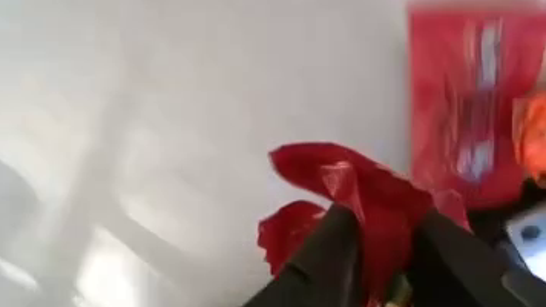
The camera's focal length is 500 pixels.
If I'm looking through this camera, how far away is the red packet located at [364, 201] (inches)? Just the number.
3.8
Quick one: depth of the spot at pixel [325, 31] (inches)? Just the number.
7.1
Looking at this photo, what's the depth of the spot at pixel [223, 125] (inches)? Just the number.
8.1
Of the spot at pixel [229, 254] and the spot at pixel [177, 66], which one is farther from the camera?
spot at pixel [229, 254]
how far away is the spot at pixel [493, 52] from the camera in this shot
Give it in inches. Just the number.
6.9
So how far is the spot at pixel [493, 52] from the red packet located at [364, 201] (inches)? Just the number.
4.4
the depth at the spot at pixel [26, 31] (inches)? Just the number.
7.1
